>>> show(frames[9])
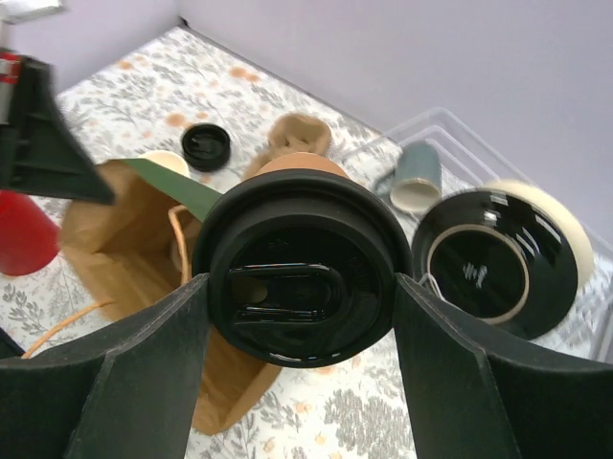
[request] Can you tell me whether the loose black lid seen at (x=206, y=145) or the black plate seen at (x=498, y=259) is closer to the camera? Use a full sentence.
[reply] Between the loose black lid seen at (x=206, y=145) and the black plate seen at (x=498, y=259), the one closer to the camera is the black plate.
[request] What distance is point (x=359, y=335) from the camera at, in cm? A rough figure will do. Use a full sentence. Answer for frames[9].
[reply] The distance between the lens and point (x=359, y=335) is 15 centimeters.
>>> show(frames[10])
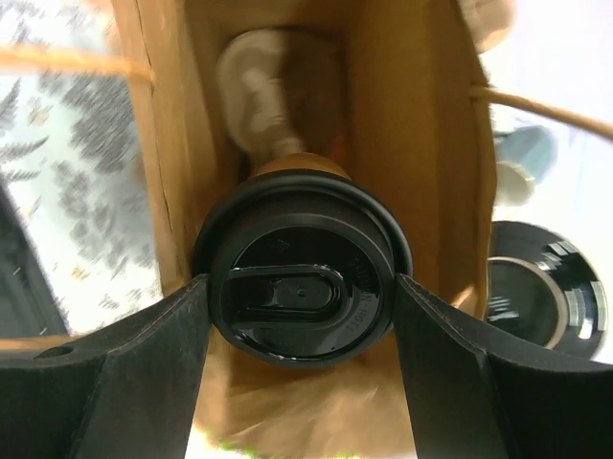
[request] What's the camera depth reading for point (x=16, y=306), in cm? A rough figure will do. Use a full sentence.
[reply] The distance from the camera to point (x=16, y=306) comes out to 29 centimeters.
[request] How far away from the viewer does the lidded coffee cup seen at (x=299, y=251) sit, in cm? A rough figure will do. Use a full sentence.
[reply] The depth of the lidded coffee cup seen at (x=299, y=251) is 13 centimeters.
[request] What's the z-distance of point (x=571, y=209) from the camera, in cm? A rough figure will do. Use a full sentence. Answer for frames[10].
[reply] Seen from the camera, point (x=571, y=209) lies at a depth of 64 centimeters.
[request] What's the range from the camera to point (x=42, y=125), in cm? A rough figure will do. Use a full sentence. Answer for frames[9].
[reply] Along the camera's viewing axis, point (x=42, y=125) is 29 centimeters out.
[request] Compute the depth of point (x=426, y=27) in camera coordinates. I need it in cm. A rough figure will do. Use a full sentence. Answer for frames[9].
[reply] The distance from the camera to point (x=426, y=27) is 62 centimeters.
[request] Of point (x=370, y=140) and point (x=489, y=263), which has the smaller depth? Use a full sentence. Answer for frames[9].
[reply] Looking at point (x=370, y=140) and point (x=489, y=263), the camera sits closer to point (x=489, y=263).
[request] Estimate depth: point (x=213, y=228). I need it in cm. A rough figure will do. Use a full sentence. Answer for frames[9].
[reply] The distance from the camera to point (x=213, y=228) is 14 centimeters.
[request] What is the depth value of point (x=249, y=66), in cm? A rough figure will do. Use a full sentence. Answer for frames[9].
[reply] Judging by eye, point (x=249, y=66) is 89 centimeters from the camera.
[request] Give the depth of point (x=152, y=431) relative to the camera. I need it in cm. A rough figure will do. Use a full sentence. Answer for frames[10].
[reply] Relative to the camera, point (x=152, y=431) sits at a depth of 9 centimeters.
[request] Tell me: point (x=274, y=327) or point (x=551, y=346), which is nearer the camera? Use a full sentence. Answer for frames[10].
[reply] Of point (x=274, y=327) and point (x=551, y=346), the lower depth value goes to point (x=274, y=327).
